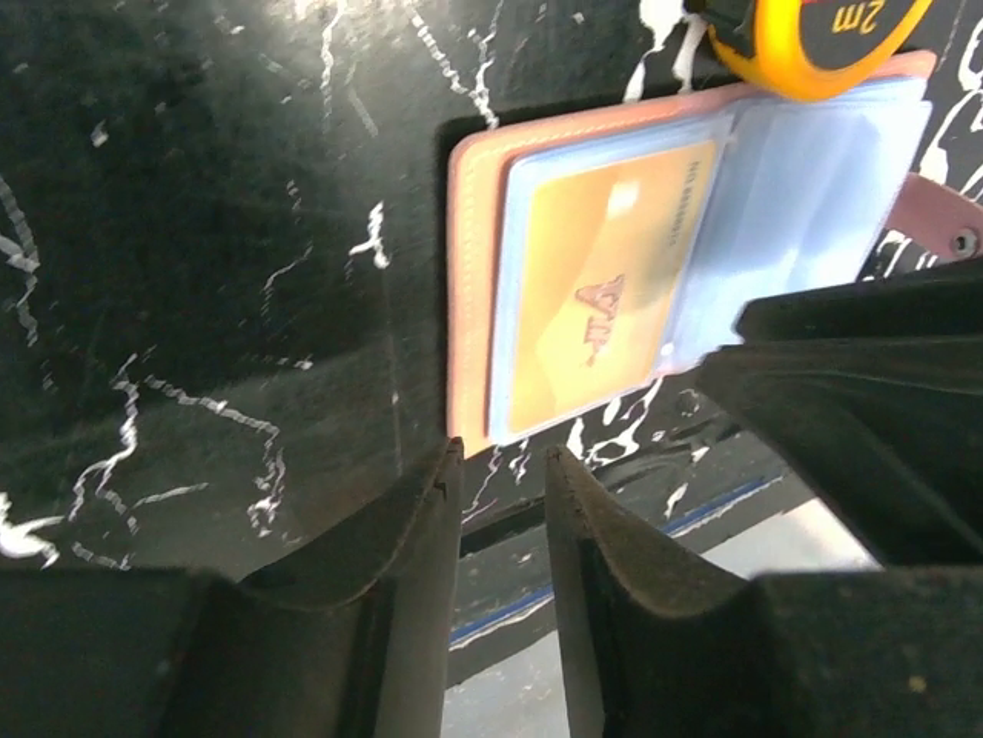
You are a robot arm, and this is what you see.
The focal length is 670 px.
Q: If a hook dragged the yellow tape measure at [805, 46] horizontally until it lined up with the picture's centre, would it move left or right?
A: Left
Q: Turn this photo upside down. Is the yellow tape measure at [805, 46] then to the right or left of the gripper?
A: Left
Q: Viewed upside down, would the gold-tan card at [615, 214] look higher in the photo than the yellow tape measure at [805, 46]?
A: Yes
